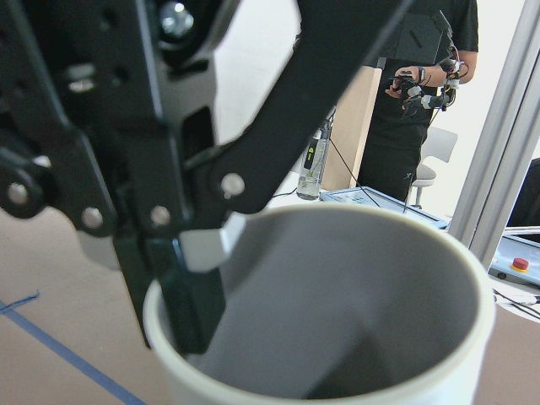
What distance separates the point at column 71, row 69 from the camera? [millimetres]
92
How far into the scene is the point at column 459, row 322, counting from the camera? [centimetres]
10.2
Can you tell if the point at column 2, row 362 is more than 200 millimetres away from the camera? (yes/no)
yes
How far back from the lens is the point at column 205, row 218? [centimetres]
10.4
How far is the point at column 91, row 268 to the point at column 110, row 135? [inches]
17.6
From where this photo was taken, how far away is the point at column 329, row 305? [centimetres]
14.0
